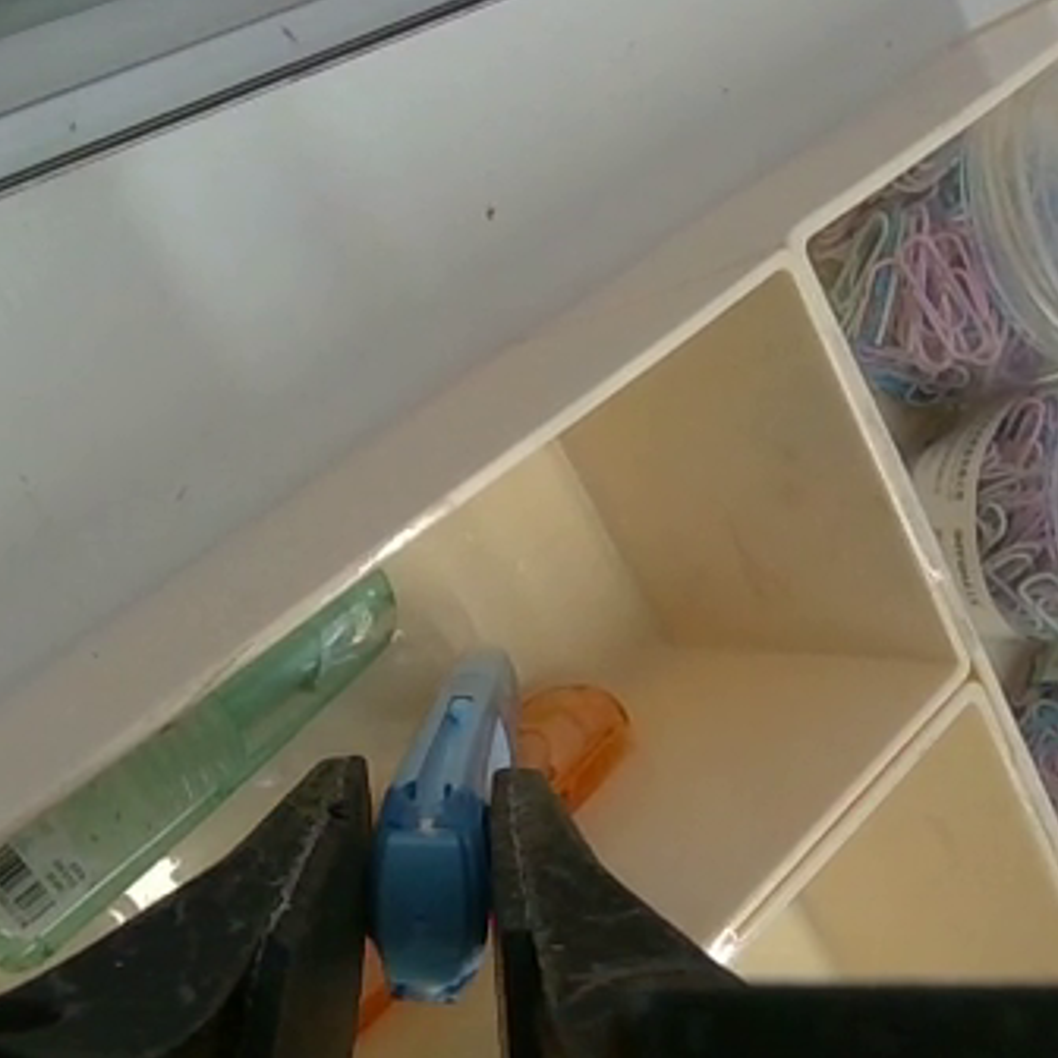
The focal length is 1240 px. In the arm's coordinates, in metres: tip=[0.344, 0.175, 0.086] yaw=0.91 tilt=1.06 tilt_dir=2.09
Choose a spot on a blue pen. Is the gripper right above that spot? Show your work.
Blue pen: at (429, 864)
Where the gripper would land: (429, 793)
Error right in the image ≈ -0.009 m
Error up in the image ≈ -0.006 m
Image right, in the arm's axes = (cos(yaw), sin(yaw)) = (cos(0.91), sin(0.91)) = (0.614, 0.790)
Image up, in the arm's axes = (-sin(yaw), cos(yaw)) = (-0.790, 0.614)
Move = error right × image right + error up × image up = -0.009 × (0.614, 0.790) + (-0.006) × (-0.790, 0.614) = (-0.001, -0.011) m
Goal = tip + move = (0.344, 0.175) + (-0.001, -0.011) = (0.343, 0.164) m
Distance to move = √((-0.001)² + (-0.011)²) = 0.011 m
Lined up (within 0.02 m)? 0.011 < 0.02, so yes
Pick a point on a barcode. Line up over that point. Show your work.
Barcode: at (11, 880)
Where the gripper would land: (429, 793)
Error right in the image ≈ -0.037 m
Error up in the image ≈ -0.013 m
Image right, in the arm's axes = (cos(yaw), sin(yaw)) = (cos(0.91), sin(0.91)) = (0.614, 0.790)
Image up, in the arm's axes = (-sin(yaw), cos(yaw)) = (-0.790, 0.614)
Move = error right × image right + error up × image up = -0.037 × (0.614, 0.790) + (-0.013) × (-0.790, 0.614) = (-0.012, -0.037) m
Goal = tip + move = (0.344, 0.175) + (-0.012, -0.037) = (0.332, 0.138) m
Distance to move = √((-0.012)² + (-0.037)²) = 0.039 m
Lined up already (within 0.02 m)? 0.039 ≥ 0.02, so no
